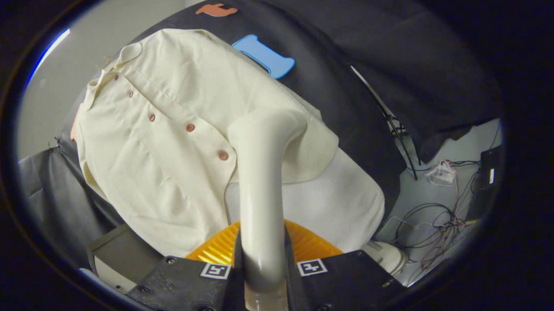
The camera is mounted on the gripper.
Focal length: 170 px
* **measured depth of the hanging shirt at (164, 130):** 8.2 in
* **the point at (158, 64) to the hanging shirt at (164, 130) dist:** 7.1 in
* **the steamer at (263, 186) distance from viewpoint:** 4.8 in
